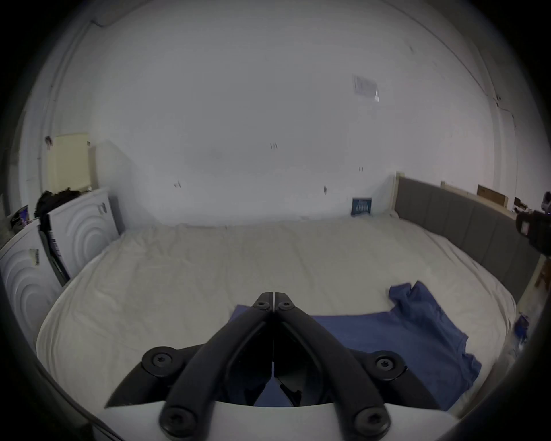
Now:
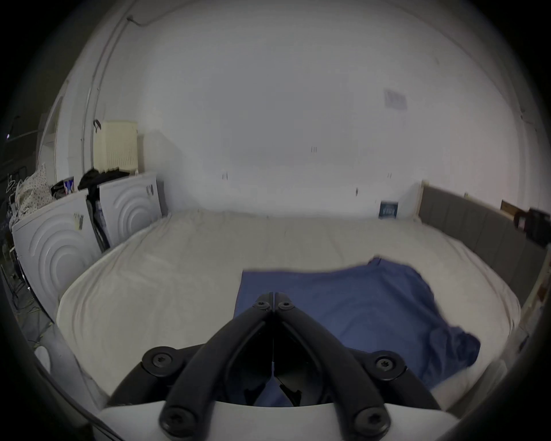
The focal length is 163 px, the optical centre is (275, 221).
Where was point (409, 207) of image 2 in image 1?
[384, 201]
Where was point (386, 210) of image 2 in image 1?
[359, 207]
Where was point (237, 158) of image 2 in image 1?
[188, 164]
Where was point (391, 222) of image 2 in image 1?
[366, 221]
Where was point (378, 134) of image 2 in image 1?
[346, 125]
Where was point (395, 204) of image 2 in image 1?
[368, 200]
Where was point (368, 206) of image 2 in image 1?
[338, 205]
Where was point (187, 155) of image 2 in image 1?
[138, 165]
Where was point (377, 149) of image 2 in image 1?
[345, 141]
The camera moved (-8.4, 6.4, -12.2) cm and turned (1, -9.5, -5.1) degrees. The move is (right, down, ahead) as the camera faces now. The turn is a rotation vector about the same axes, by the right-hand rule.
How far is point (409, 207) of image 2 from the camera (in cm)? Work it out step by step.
In image 1: (384, 201)
Lens distortion: too large to triangulate
Depth by eye ~ 109.8 cm
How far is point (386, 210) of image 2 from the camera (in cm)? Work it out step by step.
In image 1: (359, 207)
Lens distortion: too large to triangulate
Depth by eye ~ 113.3 cm
